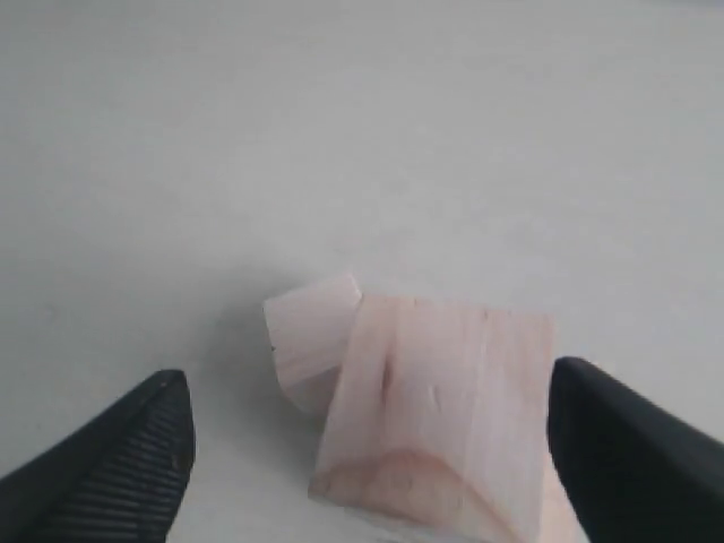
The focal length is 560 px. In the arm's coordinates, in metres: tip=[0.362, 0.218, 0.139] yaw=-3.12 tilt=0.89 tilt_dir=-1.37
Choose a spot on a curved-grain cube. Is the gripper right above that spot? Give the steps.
Curved-grain cube: at (437, 408)
Where the gripper would land: (389, 436)
Offset right in the picture: about 0.013 m
Offset up in the picture: about 0.007 m
Picture right, in the arm's axes = (cos(yaw), sin(yaw)) = (cos(-3.12), sin(-3.12)) = (-1.000, -0.022)
Picture up, in the arm's axes = (-sin(yaw), cos(yaw)) = (0.022, -1.000)
Move = offset right * picture right + offset up * picture up = 0.013 * (-1.000, -0.022) + 0.007 * (0.022, -1.000) = (-0.013, -0.007) m
New position = tip + move = (0.362, 0.218) + (-0.013, -0.007) = (0.349, 0.211) m
Distance to move = sqrt((-0.013)^2 + (-0.007)^2) = 0.015 m
Lined up (within 0.02 m)? 0.015 < 0.02, so yes
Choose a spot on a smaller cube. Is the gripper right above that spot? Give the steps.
Smaller cube: at (308, 334)
Where the gripper would land: (389, 436)
Offset right in the picture: about -0.052 m
Offset up in the picture: about 0.066 m
Picture right, in the arm's axes = (cos(yaw), sin(yaw)) = (cos(-3.12), sin(-3.12)) = (-1.000, -0.022)
Picture up, in the arm's axes = (-sin(yaw), cos(yaw)) = (0.022, -1.000)
Move = offset right * picture right + offset up * picture up = -0.052 * (-1.000, -0.022) + 0.066 * (0.022, -1.000) = (0.053, -0.065) m
New position = tip + move = (0.362, 0.218) + (0.053, -0.065) = (0.415, 0.153) m
Distance to move = sqrt(0.053^2 + (-0.065)^2) = 0.084 m
Lined up (within 0.02 m)? 0.084 >= 0.02, so no
